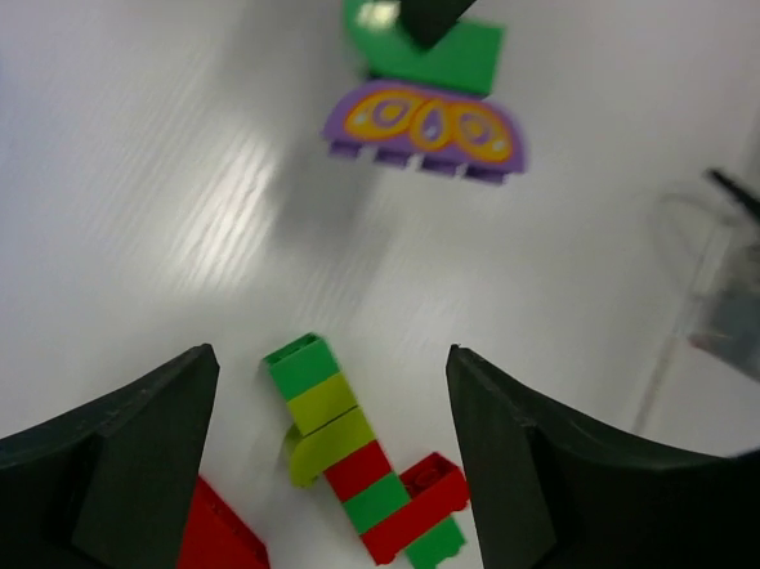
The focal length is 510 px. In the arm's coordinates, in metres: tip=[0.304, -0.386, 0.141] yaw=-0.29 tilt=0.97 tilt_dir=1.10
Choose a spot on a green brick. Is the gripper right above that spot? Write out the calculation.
Green brick: pixel (433, 54)
Where the gripper would land: (283, 350)
Gap right in the image ≈ 0.026 m
Gap up in the image ≈ 0.086 m
Image right, in the arm's axes = (cos(yaw), sin(yaw)) = (cos(-0.29), sin(-0.29)) = (0.958, -0.286)
Image up, in the arm's axes = (-sin(yaw), cos(yaw)) = (0.286, 0.958)
Move = gap right × image right + gap up × image up = 0.026 × (0.958, -0.286) + 0.086 × (0.286, 0.958) = (0.050, 0.075) m
Target = tip + move = (0.304, -0.386) + (0.050, 0.075) = (0.354, -0.311) m
Distance to move = √(0.050² + 0.075²) = 0.090 m
Lined up (within 0.02 m)? 0.090 ≥ 0.02, so no
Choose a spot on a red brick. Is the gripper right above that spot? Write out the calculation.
Red brick: pixel (213, 554)
Where the gripper would land: (283, 350)
Gap right in the image ≈ -0.034 m
Gap up in the image ≈ -0.093 m
Image right, in the arm's axes = (cos(yaw), sin(yaw)) = (cos(-0.29), sin(-0.29)) = (0.958, -0.286)
Image up, in the arm's axes = (-sin(yaw), cos(yaw)) = (0.286, 0.958)
Move = gap right × image right + gap up × image up = -0.034 × (0.958, -0.286) + (-0.093) × (0.286, 0.958) = (-0.059, -0.079) m
Target = tip + move = (0.304, -0.386) + (-0.059, -0.079) = (0.245, -0.465) m
Distance to move = √((-0.059)² + (-0.079)²) = 0.099 m
Lined up (within 0.02 m)? 0.099 ≥ 0.02, so no
